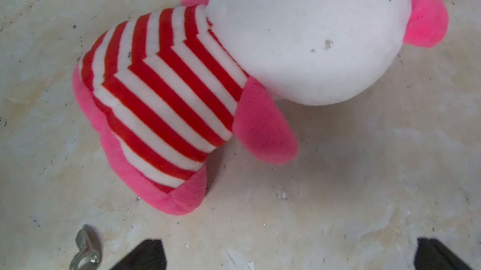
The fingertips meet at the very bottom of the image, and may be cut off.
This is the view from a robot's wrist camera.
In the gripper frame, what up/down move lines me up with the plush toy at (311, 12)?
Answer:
Up by 68 mm.
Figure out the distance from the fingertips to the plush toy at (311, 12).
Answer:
91 mm.
